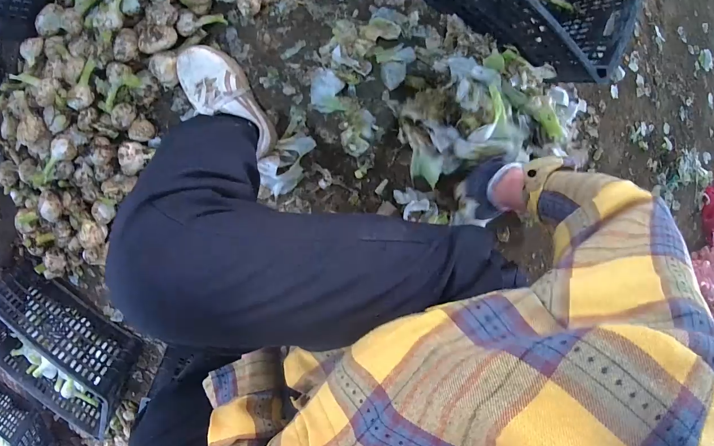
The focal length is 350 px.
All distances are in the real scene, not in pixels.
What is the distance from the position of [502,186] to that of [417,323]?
0.275 m

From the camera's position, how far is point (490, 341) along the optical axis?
0.648 ft

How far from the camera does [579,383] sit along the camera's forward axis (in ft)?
0.408

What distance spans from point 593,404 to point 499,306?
4.08 inches

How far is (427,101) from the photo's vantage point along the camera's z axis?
563mm

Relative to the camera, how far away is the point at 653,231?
0.212 metres

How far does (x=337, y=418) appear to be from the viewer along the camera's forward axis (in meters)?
0.236

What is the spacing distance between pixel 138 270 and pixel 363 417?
180mm

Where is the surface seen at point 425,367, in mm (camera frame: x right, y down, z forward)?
(44, 91, 204)

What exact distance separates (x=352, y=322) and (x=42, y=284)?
887 mm

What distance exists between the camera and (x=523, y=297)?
0.208 m

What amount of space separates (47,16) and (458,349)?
0.837 metres

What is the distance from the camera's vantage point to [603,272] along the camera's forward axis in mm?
194

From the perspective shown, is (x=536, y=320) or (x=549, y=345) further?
(x=536, y=320)

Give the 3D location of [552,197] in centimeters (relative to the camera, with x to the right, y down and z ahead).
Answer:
(22.9, -2.9, 35.9)

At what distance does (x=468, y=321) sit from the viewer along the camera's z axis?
0.218m

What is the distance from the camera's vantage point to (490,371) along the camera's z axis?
0.162 m

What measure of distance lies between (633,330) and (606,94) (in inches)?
30.42

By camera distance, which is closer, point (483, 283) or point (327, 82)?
point (483, 283)

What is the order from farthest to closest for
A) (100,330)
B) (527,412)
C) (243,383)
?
(100,330) > (243,383) > (527,412)

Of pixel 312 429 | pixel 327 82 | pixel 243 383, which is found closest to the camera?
pixel 312 429

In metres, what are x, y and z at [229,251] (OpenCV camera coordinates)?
(-0.084, 0.019, 0.218)

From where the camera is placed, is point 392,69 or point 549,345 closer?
point 549,345
